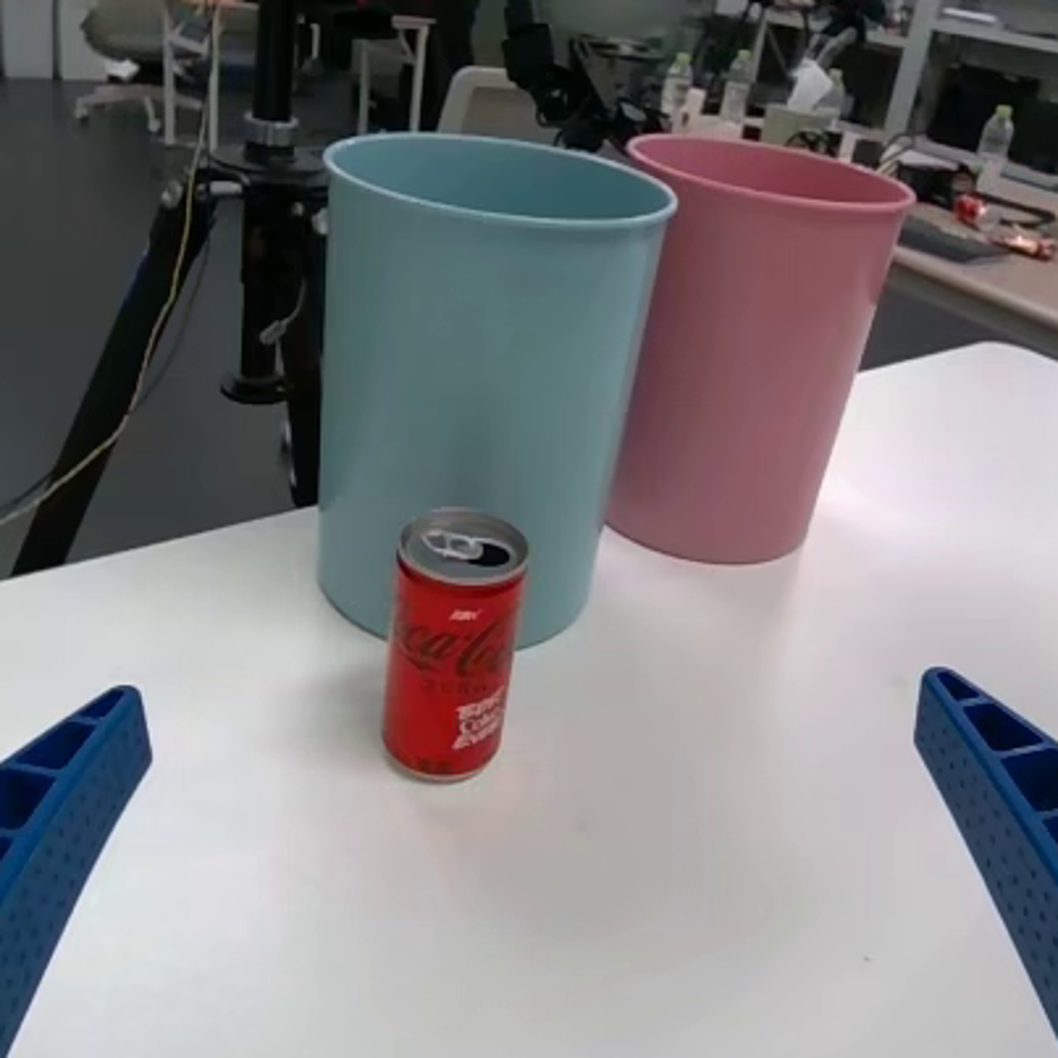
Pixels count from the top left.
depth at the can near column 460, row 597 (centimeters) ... 39.0
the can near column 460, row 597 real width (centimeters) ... 4.8
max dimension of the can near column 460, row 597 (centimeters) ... 11.1
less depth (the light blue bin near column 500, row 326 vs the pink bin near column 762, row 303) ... light blue bin
